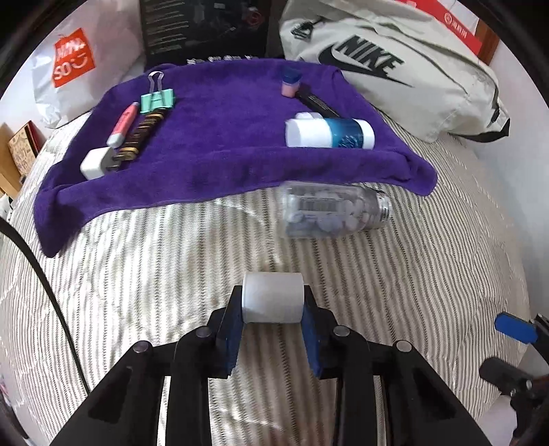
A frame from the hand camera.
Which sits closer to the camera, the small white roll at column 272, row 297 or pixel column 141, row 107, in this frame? the small white roll at column 272, row 297
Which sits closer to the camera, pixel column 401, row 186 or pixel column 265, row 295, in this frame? pixel column 265, row 295
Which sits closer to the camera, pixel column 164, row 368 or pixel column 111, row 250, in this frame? pixel column 164, row 368
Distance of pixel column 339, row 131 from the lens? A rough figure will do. approx. 15 cm
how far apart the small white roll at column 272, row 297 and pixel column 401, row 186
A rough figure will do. approx. 18 cm
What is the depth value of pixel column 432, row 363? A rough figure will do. approx. 11 cm
